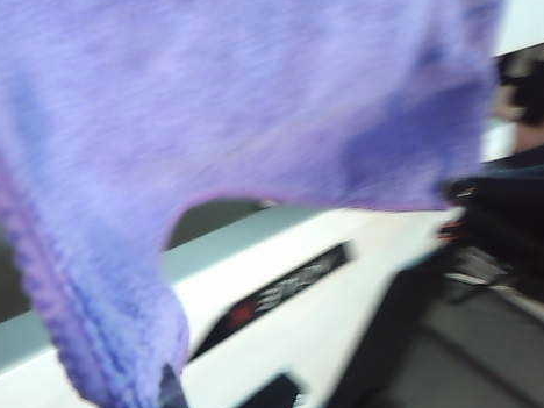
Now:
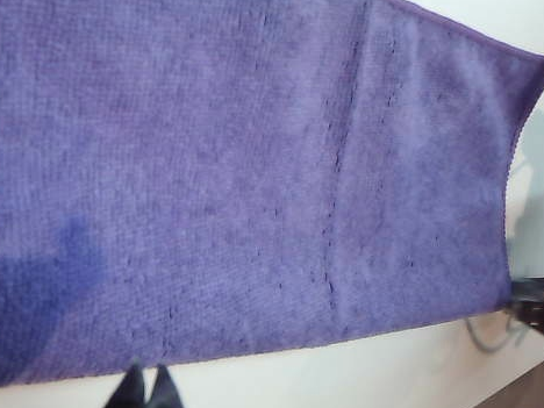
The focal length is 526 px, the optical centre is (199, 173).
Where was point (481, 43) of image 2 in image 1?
out of view
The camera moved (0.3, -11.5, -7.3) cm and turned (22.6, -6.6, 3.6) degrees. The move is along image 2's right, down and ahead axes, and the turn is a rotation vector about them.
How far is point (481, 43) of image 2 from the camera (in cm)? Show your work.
Match in image 1: out of view, so can't triangulate
Estimated depth: about 27.7 cm
